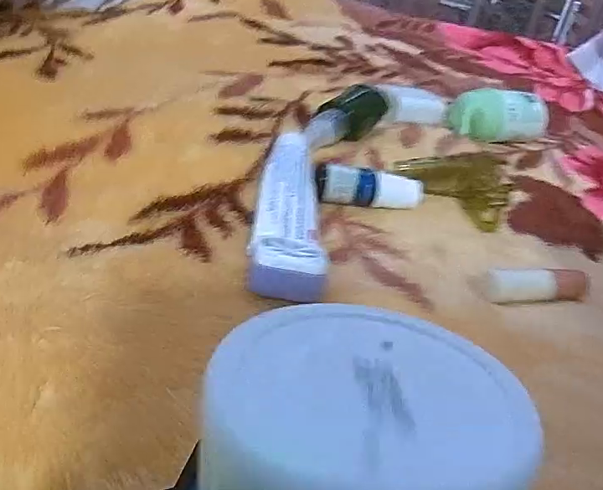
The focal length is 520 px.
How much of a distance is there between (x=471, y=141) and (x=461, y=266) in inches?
6.74

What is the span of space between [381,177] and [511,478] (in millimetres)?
251

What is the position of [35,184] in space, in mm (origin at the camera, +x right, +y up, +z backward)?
(-149, 38, -262)

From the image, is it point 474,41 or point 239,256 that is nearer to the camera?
point 239,256

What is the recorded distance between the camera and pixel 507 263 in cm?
28.7

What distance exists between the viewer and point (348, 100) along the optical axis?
353 millimetres

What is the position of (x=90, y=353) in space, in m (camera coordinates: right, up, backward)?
(-0.073, -0.035, -0.163)

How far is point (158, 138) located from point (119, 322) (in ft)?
0.54

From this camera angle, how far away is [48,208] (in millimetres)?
247

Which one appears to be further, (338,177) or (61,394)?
(338,177)

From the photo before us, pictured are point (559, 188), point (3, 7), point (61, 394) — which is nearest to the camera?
point (61, 394)

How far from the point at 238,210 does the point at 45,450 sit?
0.544 ft

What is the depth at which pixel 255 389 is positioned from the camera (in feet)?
0.25

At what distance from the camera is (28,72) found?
0.36m

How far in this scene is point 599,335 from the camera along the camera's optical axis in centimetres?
22.4

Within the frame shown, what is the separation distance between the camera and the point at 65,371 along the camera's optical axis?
0.508 ft

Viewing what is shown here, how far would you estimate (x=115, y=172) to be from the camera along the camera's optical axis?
280 mm

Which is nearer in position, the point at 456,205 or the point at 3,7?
the point at 456,205

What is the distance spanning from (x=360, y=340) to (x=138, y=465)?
0.09 metres

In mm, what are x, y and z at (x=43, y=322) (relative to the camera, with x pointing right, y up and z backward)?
(-95, -25, -171)

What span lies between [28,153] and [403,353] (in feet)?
0.92

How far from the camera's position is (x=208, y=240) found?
244 mm

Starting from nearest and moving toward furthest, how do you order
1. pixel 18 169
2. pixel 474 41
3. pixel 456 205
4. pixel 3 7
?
pixel 18 169, pixel 456 205, pixel 3 7, pixel 474 41
